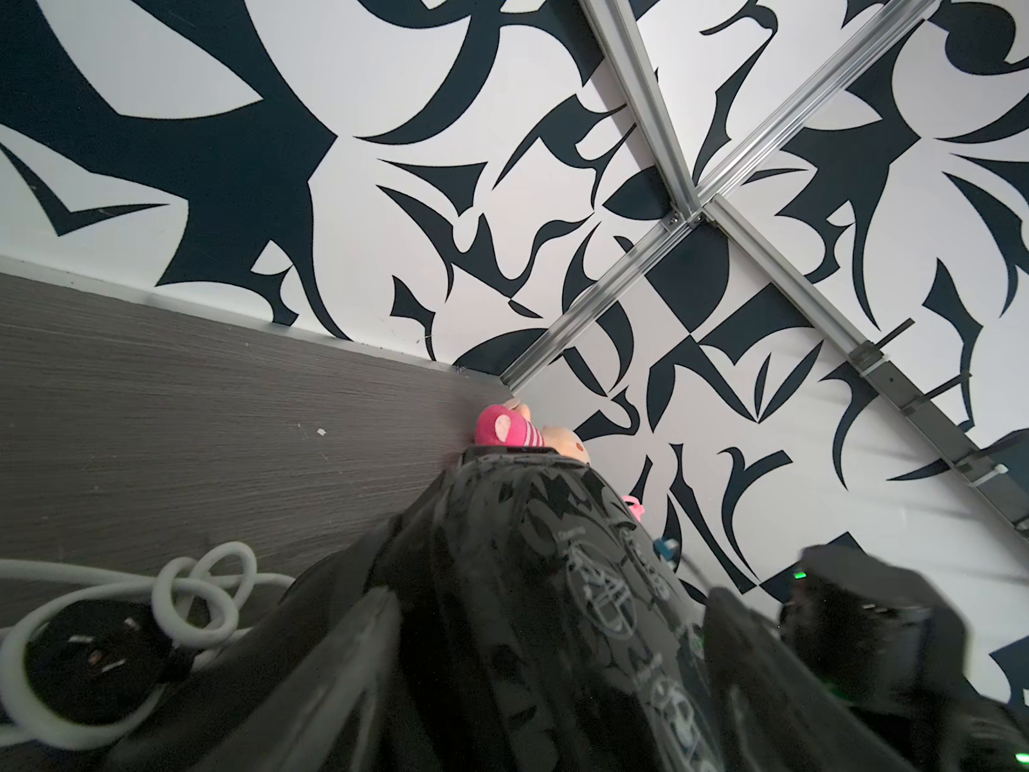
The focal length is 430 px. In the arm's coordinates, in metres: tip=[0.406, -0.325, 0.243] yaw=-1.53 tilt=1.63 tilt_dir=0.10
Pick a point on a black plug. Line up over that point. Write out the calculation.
Black plug: pixel (91, 661)
Where the gripper would land: below the picture
Offset right in the picture ≈ -0.066 m
Offset up in the picture ≈ 0.057 m
Picture right, in the arm's axes = (cos(yaw), sin(yaw)) = (cos(-1.53), sin(-1.53)) = (0.041, -0.999)
Picture up, in the arm's axes = (-sin(yaw), cos(yaw)) = (0.999, 0.041)
Move = offset right × picture right + offset up × picture up = -0.066 × (0.041, -0.999) + 0.057 × (0.999, 0.041) = (0.054, 0.068) m
Goal = tip + move = (0.406, -0.325) + (0.054, 0.068) = (0.460, -0.257) m
Length of the move = √(0.054² + 0.068²) = 0.087 m
Lined up before the move (within 0.02 m)? 0.087 ≥ 0.02, so no
